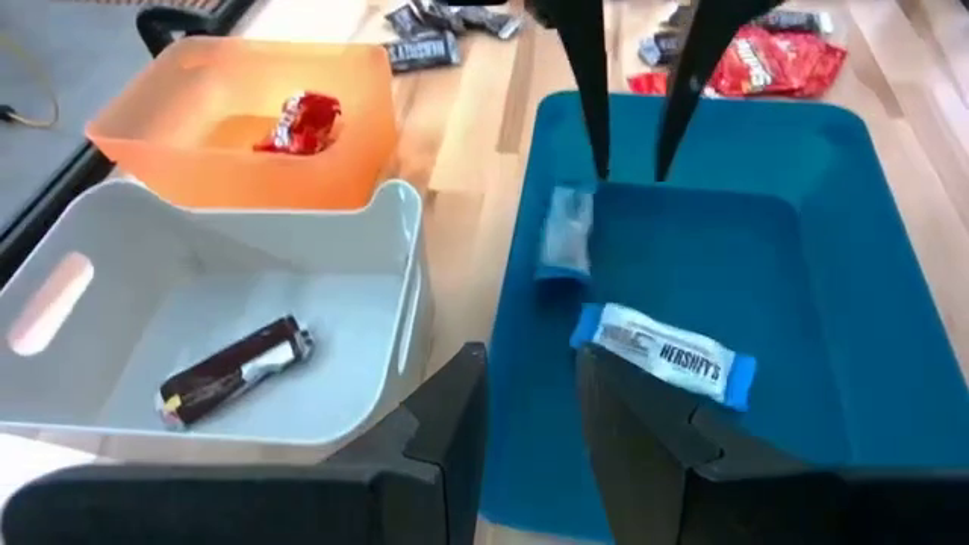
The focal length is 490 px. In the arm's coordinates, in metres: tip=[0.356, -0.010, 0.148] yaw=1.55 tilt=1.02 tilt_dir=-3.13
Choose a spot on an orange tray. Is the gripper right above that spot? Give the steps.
Orange tray: at (179, 127)
Where the gripper would land: (530, 517)
Gap right in the picture ≈ -0.266 m
Gap up in the picture ≈ 0.284 m
Picture right, in the arm's axes = (cos(yaw), sin(yaw)) = (cos(1.55), sin(1.55)) = (0.021, 1.000)
Picture up, in the arm's axes = (-sin(yaw), cos(yaw)) = (-1.000, 0.021)
Move = gap right × picture right + gap up × picture up = -0.266 × (0.021, 1.000) + 0.284 × (-1.000, 0.021) = (-0.290, -0.260) m
New position = tip + move = (0.356, -0.010) + (-0.290, -0.260) = (0.066, -0.270) m
Distance to move = √((-0.290)² + (-0.260)²) = 0.389 m
Lined up (within 0.02 m)? 0.389 ≥ 0.02, so no
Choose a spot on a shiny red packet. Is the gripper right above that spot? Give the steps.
Shiny red packet: at (297, 137)
Where the gripper would land: (530, 517)
Gap right in the picture ≈ -0.157 m
Gap up in the picture ≈ 0.250 m
Picture right, in the arm's axes = (cos(yaw), sin(yaw)) = (cos(1.55), sin(1.55)) = (0.021, 1.000)
Picture up, in the arm's axes = (-sin(yaw), cos(yaw)) = (-1.000, 0.021)
Move = gap right × picture right + gap up × picture up = -0.157 × (0.021, 1.000) + 0.250 × (-1.000, 0.021) = (-0.253, -0.152) m
New position = tip + move = (0.356, -0.010) + (-0.253, -0.152) = (0.103, -0.162) m
Distance to move = √((-0.253)² + (-0.152)²) = 0.295 m
Lined up (within 0.02 m)? 0.295 ≥ 0.02, so no
